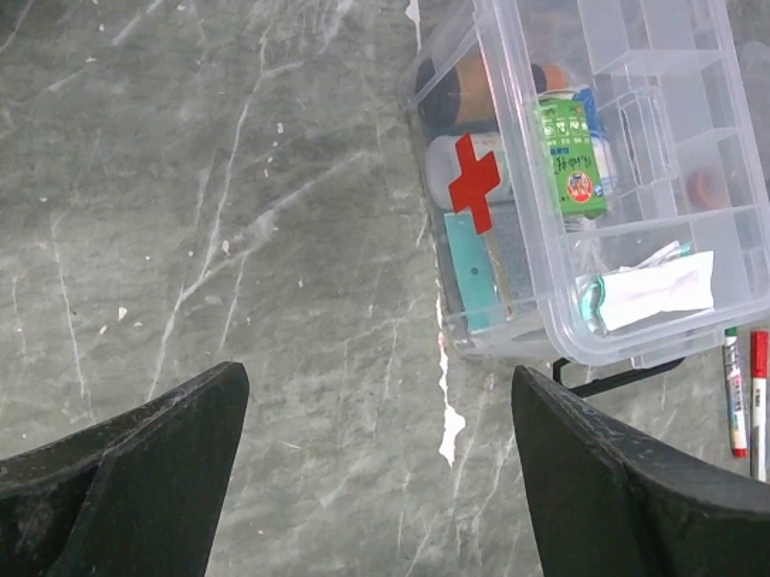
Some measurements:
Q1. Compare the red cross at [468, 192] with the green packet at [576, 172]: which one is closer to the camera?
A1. the green packet

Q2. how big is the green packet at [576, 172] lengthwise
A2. 2.3 inches

